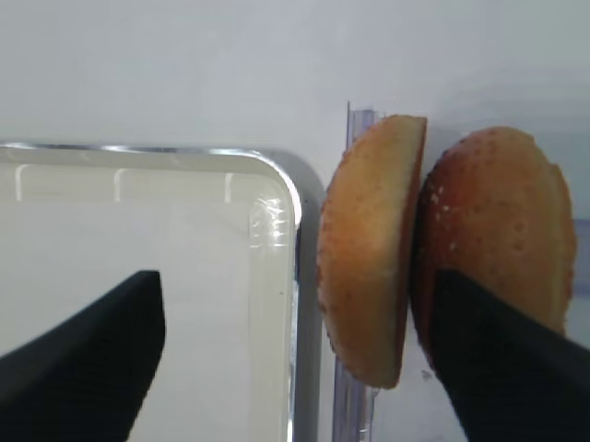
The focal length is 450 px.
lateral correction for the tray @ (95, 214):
left
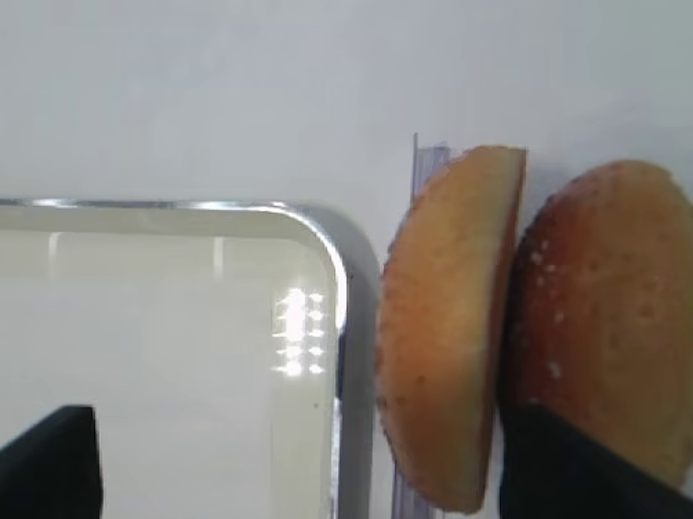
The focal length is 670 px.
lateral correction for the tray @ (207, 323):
left
